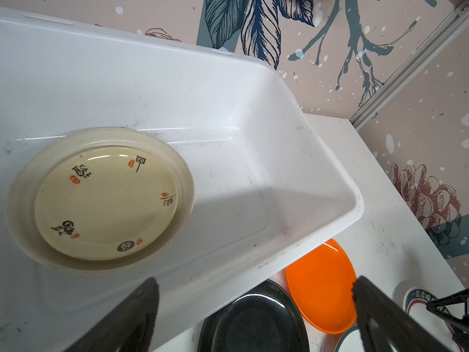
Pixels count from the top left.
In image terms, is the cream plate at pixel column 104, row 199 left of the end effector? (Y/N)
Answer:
Y
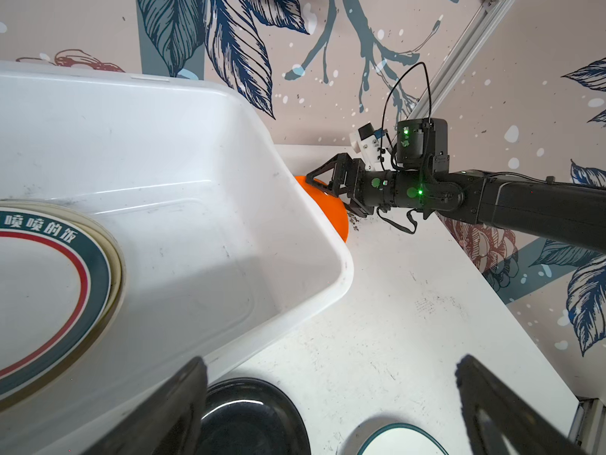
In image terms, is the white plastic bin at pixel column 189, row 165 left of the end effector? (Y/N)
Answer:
Y
